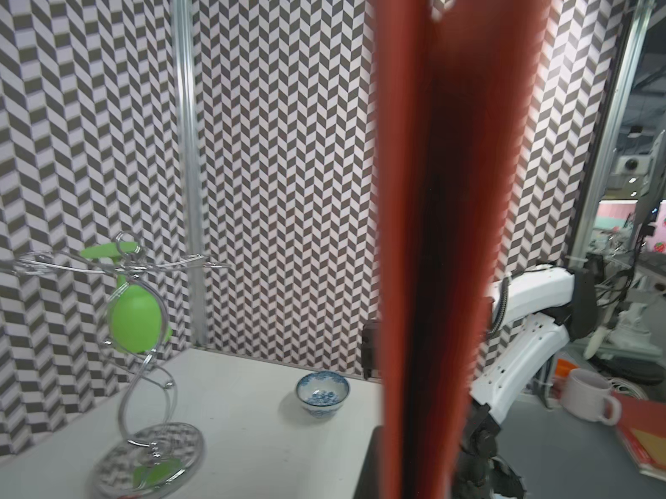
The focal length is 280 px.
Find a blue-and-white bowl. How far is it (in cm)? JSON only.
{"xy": [323, 388], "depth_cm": 67.1}
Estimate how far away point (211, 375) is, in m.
0.71
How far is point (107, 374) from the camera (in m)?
0.62
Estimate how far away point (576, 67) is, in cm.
62.7
